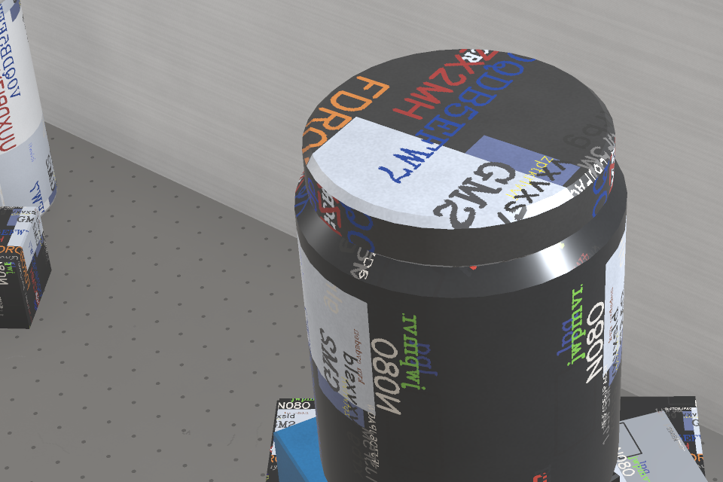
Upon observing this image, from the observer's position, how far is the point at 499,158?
447mm

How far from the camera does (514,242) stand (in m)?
0.434

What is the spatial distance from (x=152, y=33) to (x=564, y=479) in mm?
409

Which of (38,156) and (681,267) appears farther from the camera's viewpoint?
(38,156)

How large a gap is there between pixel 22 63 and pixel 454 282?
0.428 meters

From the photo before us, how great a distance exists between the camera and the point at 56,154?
2.978ft

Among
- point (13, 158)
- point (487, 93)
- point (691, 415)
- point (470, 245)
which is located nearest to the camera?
point (470, 245)

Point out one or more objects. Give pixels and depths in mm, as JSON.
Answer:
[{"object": "jar", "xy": [463, 273], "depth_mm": 438}]

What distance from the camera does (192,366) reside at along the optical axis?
0.776 m

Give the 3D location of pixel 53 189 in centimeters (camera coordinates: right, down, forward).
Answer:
(-14.5, -2.4, 86.7)

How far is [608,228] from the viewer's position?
0.453 metres

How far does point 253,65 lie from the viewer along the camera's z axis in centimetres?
79.7

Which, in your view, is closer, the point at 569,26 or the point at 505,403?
the point at 505,403

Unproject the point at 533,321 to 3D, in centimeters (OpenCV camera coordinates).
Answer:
(4.2, 1.9, 44.6)

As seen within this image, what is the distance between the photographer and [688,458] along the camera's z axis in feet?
1.993

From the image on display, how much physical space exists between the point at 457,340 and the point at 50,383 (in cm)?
36.3

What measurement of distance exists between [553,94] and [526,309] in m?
0.060

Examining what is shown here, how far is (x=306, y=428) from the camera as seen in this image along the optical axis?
59.3 centimetres
